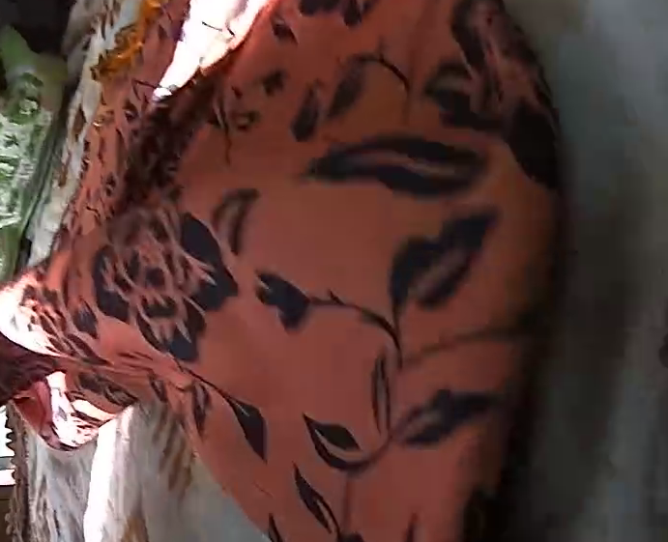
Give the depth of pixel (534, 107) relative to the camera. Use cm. Looks like 13.1 cm.
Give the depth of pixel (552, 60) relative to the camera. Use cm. Looks like 13.6 cm.
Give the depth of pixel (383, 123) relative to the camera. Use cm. Looks like 18.0 cm.
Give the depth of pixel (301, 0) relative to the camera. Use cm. Looks like 23.5 cm.
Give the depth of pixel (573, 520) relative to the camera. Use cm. Looks like 12.1 cm.
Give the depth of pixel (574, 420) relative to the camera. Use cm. Looks like 12.3 cm.
